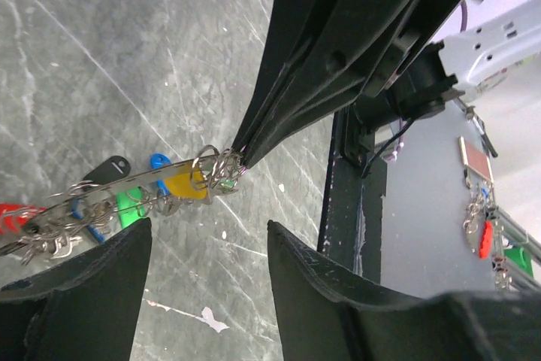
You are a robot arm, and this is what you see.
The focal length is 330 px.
**Which direction, left or right, would you tug the red tag @ 14,221 to get it nearer the middle of the image?**
Right.

**For the shortest reach from an image edge to the red tag @ 14,221, should the arm enter from the left or right edge?**
Left.

